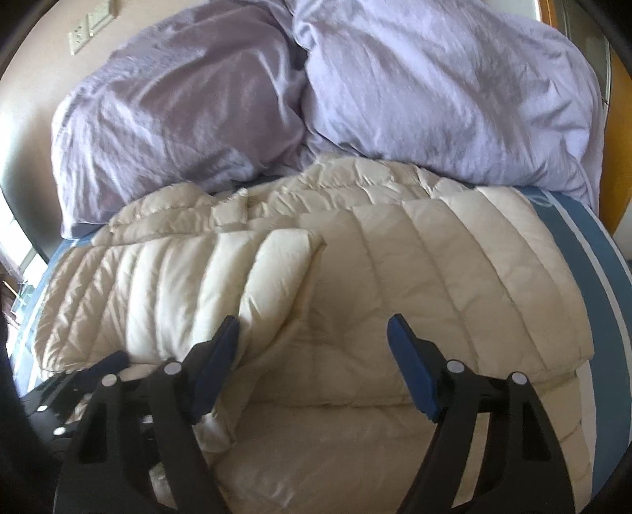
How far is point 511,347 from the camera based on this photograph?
0.109 meters

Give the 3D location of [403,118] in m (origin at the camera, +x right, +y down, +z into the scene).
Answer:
(0.098, -0.157, 0.226)

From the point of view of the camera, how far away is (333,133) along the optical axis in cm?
27.7

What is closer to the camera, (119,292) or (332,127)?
(119,292)

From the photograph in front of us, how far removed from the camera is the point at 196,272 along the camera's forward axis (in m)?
0.155

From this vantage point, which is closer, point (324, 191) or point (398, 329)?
point (398, 329)

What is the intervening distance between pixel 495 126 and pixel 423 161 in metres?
0.112

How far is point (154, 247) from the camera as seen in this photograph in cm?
17.2

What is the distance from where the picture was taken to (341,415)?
10.3 cm

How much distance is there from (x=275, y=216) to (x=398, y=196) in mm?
119

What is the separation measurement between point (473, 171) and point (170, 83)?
1.372ft

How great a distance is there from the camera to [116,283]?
0.166 m

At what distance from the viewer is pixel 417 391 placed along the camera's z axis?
0.076 m

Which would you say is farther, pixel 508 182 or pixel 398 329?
pixel 508 182

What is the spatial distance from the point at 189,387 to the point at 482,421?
0.151 metres

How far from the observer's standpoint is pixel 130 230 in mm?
223

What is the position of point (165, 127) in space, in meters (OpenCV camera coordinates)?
(-0.193, -0.171, 0.238)
